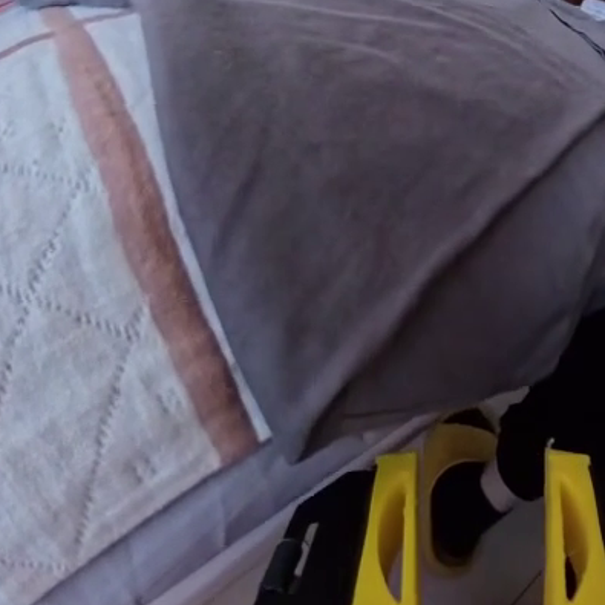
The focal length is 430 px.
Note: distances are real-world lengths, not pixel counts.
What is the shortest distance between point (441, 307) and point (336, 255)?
0.183 feet

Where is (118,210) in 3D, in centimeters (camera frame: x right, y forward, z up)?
(-4.8, 11.4, 2.6)

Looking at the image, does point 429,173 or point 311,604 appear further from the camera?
point 429,173

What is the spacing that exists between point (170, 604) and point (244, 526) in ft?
0.142

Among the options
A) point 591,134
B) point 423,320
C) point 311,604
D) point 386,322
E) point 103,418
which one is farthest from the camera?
point 591,134

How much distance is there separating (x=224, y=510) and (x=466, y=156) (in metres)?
0.149

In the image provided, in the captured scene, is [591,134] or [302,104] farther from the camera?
[591,134]

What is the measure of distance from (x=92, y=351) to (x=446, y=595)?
62.4 centimetres

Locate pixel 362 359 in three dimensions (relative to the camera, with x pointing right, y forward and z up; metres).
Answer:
(0.017, 0.124, -0.016)

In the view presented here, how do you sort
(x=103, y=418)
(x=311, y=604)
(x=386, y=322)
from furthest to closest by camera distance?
(x=386, y=322) → (x=103, y=418) → (x=311, y=604)

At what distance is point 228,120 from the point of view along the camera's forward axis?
12.3cm

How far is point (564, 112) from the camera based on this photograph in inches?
7.34

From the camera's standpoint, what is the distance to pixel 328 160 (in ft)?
0.429

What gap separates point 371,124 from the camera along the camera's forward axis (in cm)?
14.0

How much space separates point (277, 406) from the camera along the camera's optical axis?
0.119 metres

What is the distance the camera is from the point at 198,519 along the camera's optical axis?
127 millimetres

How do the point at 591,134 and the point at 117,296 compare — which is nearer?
the point at 117,296

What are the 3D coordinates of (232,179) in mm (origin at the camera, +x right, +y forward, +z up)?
(-20, 120, 33)

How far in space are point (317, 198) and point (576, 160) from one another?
0.150 meters

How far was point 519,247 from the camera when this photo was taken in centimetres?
17.8

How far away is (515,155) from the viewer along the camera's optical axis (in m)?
0.164

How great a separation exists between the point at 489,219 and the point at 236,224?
0.092m

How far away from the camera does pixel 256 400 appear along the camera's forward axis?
12.3 centimetres
